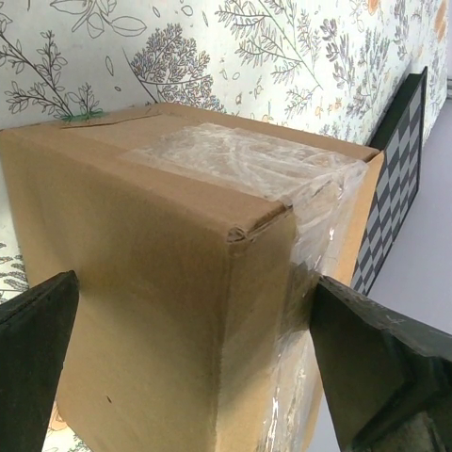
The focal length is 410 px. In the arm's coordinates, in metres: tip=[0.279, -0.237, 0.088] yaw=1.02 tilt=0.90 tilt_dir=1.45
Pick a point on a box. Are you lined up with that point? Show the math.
Box: at (175, 228)
Going straight down, the gripper lands at: (192, 281)
Offset right in the image ~ -0.026 m
Offset up in the image ~ 0.041 m
Image right, in the arm's axes = (cos(yaw), sin(yaw)) = (cos(1.02), sin(1.02)) = (0.523, 0.852)
Image up, in the arm's axes = (-sin(yaw), cos(yaw)) = (-0.852, 0.523)
Move = offset right * image right + offset up * image up = -0.026 * (0.523, 0.852) + 0.041 * (-0.852, 0.523) = (-0.049, -0.001) m
New position = tip + move = (0.279, -0.237) + (-0.049, -0.001) = (0.230, -0.238) m
Length of the move = sqrt((-0.049)**2 + (-0.001)**2) = 0.049 m
Lined up (within 0.02 m)? 0.049 >= 0.02, so no
